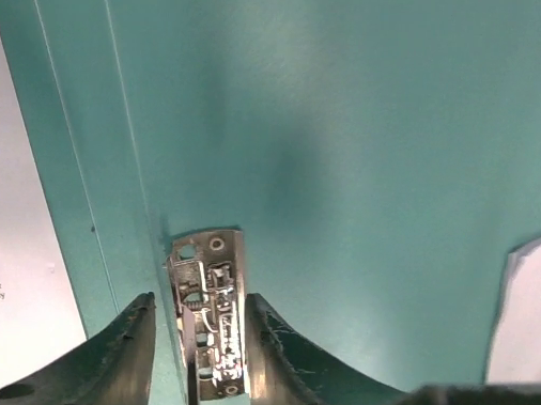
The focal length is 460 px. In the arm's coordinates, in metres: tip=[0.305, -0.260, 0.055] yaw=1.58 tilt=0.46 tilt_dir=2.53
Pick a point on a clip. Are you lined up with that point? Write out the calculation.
Clip: at (218, 277)
Spot straight below the gripper: (169, 242)
Offset right in the image ≈ 0.020 m
Offset up in the image ≈ -0.018 m
Image right, in the arm's axes = (cos(yaw), sin(yaw)) = (cos(1.58), sin(1.58)) = (-0.009, 1.000)
Image up, in the arm's axes = (-sin(yaw), cos(yaw)) = (-1.000, -0.009)
Move = offset right × image right + offset up × image up = 0.020 × (-0.009, 1.000) + (-0.018) × (-1.000, -0.009) = (0.018, 0.020) m
Target = tip + move = (0.305, -0.260) + (0.018, 0.020) = (0.323, -0.240) m
Distance to move = √(0.018² + 0.020²) = 0.027 m
Lined up (within 0.02 m)? 0.027 ≥ 0.02, so no
